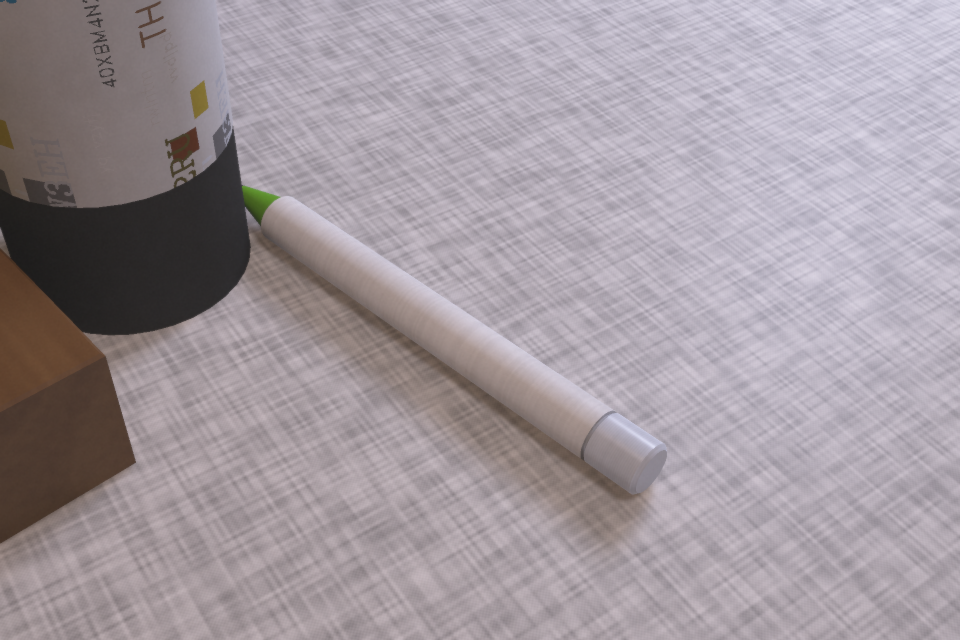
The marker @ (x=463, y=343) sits 263 mm from the camera.
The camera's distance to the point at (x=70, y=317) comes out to 276 mm.
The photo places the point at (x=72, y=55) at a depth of 225 mm.
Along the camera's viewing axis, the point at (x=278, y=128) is 345 mm out.
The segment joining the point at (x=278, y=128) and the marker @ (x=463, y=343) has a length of 119 mm.
